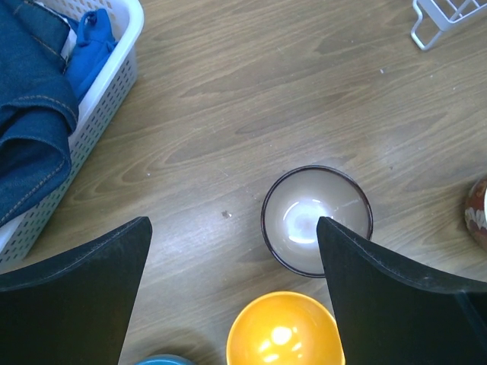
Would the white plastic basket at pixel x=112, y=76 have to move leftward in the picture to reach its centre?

No

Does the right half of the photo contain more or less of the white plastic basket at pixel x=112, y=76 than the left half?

Less

